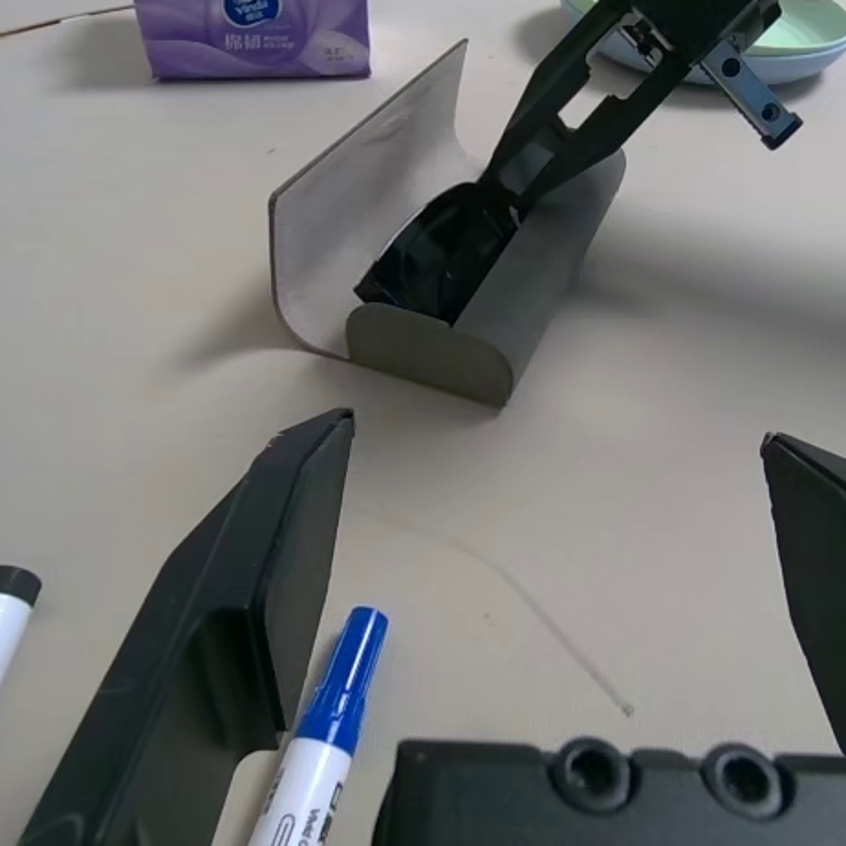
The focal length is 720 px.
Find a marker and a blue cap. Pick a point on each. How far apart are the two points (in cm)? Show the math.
Marker: at (310, 777), depth: about 15.2 cm
Blue cap: at (336, 713), depth: about 16.0 cm
Gap across the image: about 1.1 cm
Depth gap = 16.0 - 15.2 = 0.8 cm
Distance = sqrt(gap across the image^2 + depth gap^2) = sqrt(1.1^2 + 0.8^2) = 1.4 cm
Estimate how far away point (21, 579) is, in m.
0.174
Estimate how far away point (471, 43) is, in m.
0.428
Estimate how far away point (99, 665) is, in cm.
17.2
